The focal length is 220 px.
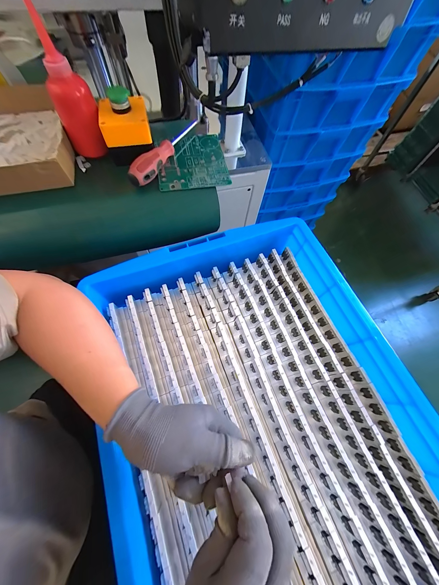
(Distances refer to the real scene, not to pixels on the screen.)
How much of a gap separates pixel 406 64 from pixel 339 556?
1103 millimetres

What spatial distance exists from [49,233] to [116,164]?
0.165 meters

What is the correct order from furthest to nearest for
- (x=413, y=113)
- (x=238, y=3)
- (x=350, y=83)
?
(x=413, y=113) → (x=350, y=83) → (x=238, y=3)

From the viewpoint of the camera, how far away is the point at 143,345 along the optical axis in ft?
1.163

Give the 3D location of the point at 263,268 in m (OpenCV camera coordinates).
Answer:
(0.089, -0.049, 0.436)

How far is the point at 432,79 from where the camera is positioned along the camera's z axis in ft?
5.429

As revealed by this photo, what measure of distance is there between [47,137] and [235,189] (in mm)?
419

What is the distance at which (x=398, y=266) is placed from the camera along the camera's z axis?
60.53 inches

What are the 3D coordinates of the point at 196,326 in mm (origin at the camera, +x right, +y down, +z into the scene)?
(-39, 57, 367)

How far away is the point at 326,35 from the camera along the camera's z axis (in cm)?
25.6

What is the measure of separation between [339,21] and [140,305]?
47.4cm

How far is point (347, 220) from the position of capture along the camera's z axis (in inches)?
66.76

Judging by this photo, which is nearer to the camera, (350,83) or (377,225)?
(350,83)

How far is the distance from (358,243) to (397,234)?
22.9 centimetres

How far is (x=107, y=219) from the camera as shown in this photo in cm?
35.6

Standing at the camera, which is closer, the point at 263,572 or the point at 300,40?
the point at 263,572

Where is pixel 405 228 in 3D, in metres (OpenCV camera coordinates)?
(1.239, -0.429, 1.434)

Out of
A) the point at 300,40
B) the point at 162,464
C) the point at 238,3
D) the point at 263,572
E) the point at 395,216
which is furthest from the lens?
the point at 395,216

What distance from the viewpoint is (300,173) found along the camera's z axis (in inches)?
32.98

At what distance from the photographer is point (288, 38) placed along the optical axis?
247 millimetres

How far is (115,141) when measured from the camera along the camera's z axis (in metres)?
0.348

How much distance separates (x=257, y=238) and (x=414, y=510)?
456mm

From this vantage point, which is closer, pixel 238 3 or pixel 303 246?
pixel 238 3
